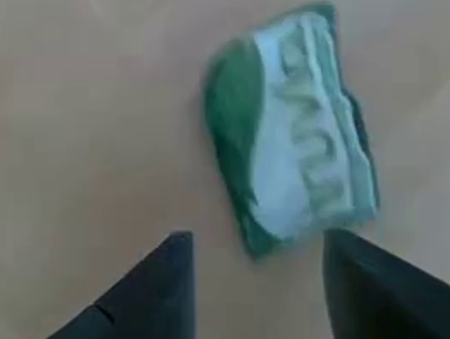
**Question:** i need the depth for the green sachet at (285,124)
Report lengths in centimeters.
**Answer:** 11.2 cm

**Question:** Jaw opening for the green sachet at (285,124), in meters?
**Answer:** 0.030 m

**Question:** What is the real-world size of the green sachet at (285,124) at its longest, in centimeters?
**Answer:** 4.3 cm

